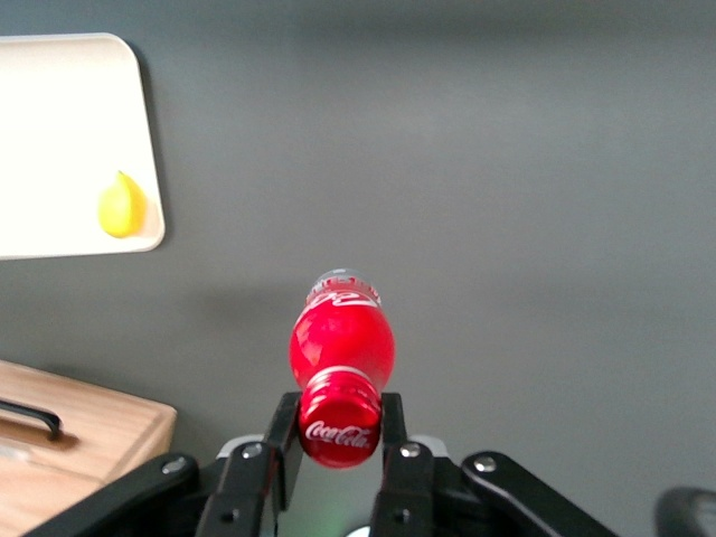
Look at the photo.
**How far from the camera would you say the bottle near (x=340, y=341) is (millimetres)? A rough figure will do.**
Approx. 166 mm

**how far away is the spot at (x=462, y=411) from the camera in this shot
In millimetres, please. A rough figure will do.**
Approx. 658 mm

**Which lies at a shorter distance from the camera: the spot at (x=163, y=505) or the spot at (x=573, y=244)?**
The spot at (x=163, y=505)

**What's the distance to the spot at (x=198, y=275) from the camera position (millimetres)? A rough figure will do.**
Approx. 597 mm

**Say whether the spot at (x=696, y=471) sits closer to the lens than the spot at (x=358, y=269) does. Reply YES or NO.**
NO

**From where this photo was taken, how far away is the spot at (x=631, y=79) (millimetres)? A rough figure will do.**
Approx. 555 mm

**The bottle near (x=340, y=341) and the spot at (x=462, y=411): distance (millimetres)? A rough figure will do.**
Approx. 551 mm

